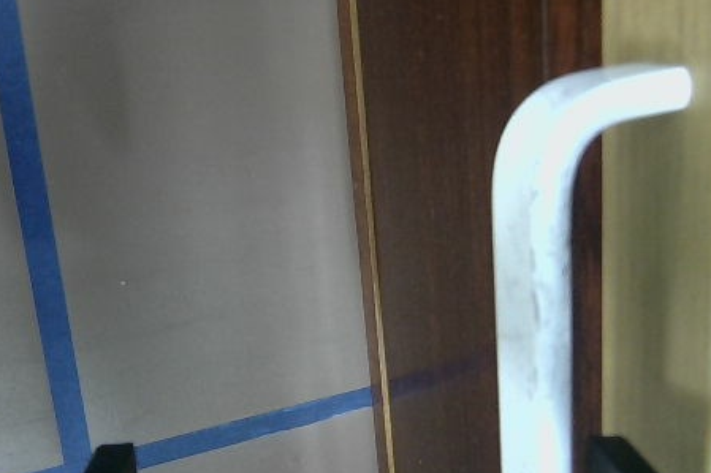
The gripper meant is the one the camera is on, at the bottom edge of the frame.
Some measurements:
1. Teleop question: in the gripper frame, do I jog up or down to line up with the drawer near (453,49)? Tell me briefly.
The gripper should go up.
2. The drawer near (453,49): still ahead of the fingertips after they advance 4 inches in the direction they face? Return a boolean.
false
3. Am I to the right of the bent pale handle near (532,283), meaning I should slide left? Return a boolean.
false
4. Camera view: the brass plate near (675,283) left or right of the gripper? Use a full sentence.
The brass plate near (675,283) is positioned to the gripper's right.
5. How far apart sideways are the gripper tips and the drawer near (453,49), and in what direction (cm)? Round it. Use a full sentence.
I need to move sideways to line up with the drawer near (453,49), and the move is 3 centimetres to the right.
